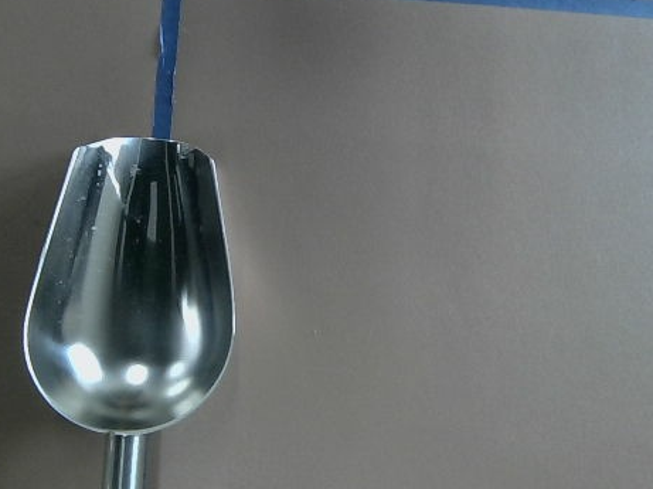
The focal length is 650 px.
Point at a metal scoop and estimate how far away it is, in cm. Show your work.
Location: (129, 325)
Edges: (24, 337), (214, 385)
Apparent size = √((214 - 24)² + (385 - 337)²) = 196 px
True size ≈ 9.2 cm
Distance from the camera = focal length · true size / apparent size = 650 · 9.2 / 196 = 30.5 cm
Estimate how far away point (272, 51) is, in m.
0.354
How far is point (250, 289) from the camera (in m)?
0.354
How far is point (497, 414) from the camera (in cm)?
35.7
